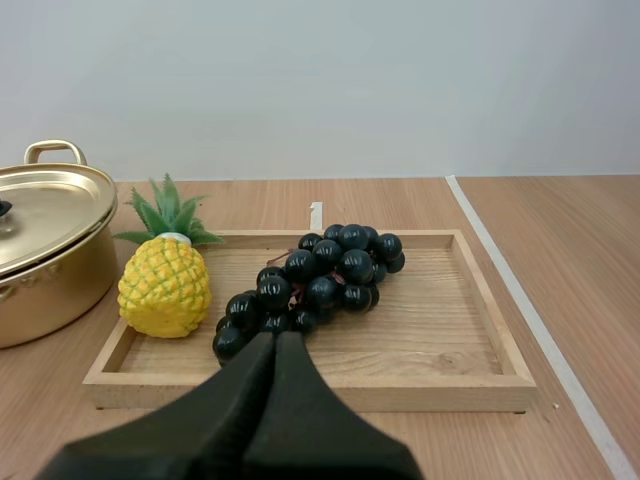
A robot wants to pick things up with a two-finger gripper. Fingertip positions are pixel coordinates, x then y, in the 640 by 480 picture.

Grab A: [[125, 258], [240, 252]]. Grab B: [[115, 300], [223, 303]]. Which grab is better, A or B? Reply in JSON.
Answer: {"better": "B", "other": "slips"}

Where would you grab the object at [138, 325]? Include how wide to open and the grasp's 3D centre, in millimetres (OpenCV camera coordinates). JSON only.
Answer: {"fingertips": [[103, 316], [224, 276]], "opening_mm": 81, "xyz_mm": [-106, 35, 262]}

